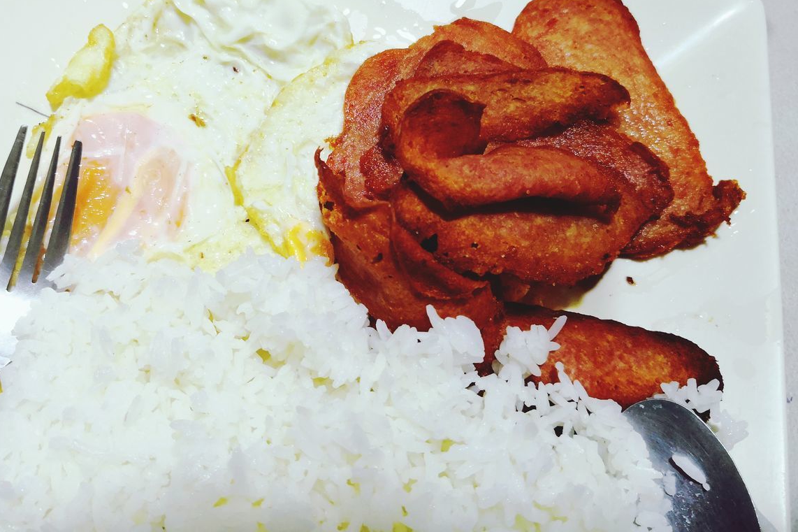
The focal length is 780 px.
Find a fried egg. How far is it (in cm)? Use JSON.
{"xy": [188, 107], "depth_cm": 27.5}
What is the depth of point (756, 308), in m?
0.24
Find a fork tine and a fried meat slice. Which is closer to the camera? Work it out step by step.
Fork tine: at (38, 221), depth ≈ 24.5 cm
Fried meat slice: at (544, 221), depth ≈ 22.2 cm
Compare the depths: 22.2 < 24.5
Closer: fried meat slice
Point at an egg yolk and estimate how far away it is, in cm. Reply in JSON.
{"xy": [128, 183], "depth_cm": 26.4}
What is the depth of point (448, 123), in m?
0.22
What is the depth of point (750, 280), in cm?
24.5
